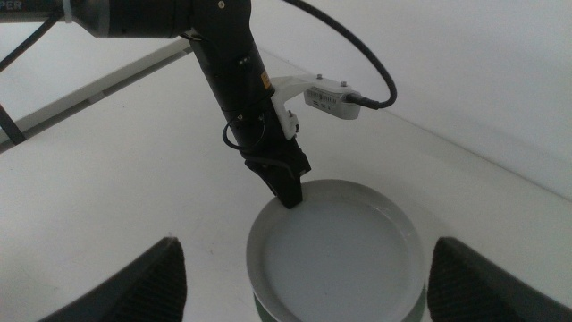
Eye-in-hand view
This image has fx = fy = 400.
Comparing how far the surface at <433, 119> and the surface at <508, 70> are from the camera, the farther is the surface at <433, 119>.
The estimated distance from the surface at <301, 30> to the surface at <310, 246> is 41.2 cm.
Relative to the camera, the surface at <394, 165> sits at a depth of 59.5 cm.
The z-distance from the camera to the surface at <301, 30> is 71.5 cm.
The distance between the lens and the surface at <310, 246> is 46.5 cm.
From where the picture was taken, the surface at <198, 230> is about 52.4 cm away.
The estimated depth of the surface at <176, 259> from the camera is 10.8 cm.
